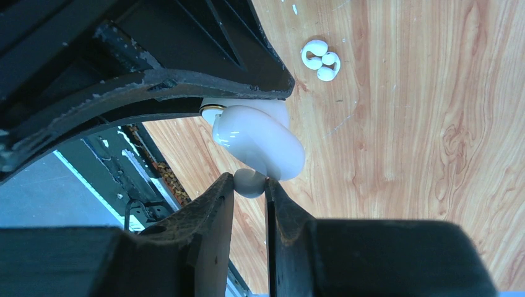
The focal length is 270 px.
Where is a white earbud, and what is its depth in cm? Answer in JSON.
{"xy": [316, 46], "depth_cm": 24.7}
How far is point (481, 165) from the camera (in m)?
0.325
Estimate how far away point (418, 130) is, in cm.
30.3
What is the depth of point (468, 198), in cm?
36.3
